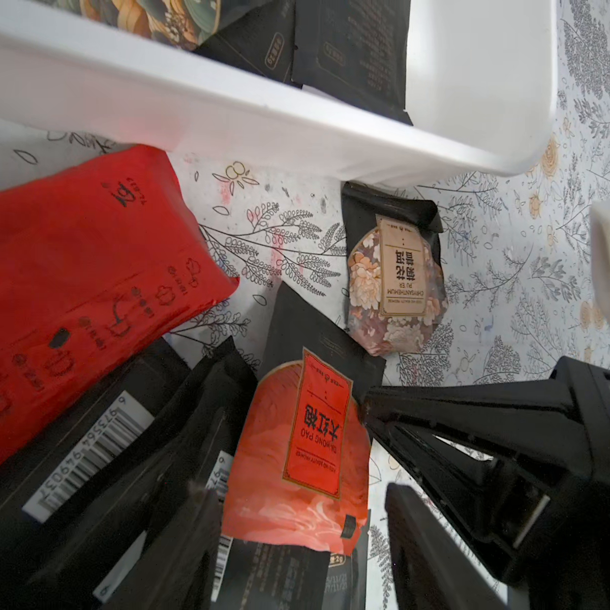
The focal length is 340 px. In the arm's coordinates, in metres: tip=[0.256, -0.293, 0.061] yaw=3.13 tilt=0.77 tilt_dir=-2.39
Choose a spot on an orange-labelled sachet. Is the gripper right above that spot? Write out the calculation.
Orange-labelled sachet: at (300, 448)
Where the gripper would land: (254, 469)
Gap right in the image: about 0.022 m
Gap up in the image: about 0.000 m
Image right, in the arm's axes = (cos(yaw), sin(yaw)) = (cos(3.13), sin(3.13)) = (-1.000, 0.012)
Image up, in the arm's axes = (-sin(yaw), cos(yaw)) = (-0.012, -1.000)
Move = gap right * image right + gap up * image up = 0.022 * (-1.000, 0.012) + 0.000 * (-0.012, -1.000) = (-0.022, 0.000) m
Target = tip + move = (0.256, -0.293) + (-0.022, 0.000) = (0.234, -0.293) m
Length of the move = sqrt((-0.022)^2 + 0.000^2) = 0.022 m
Lined up (within 0.02 m)? 0.022 >= 0.02, so no
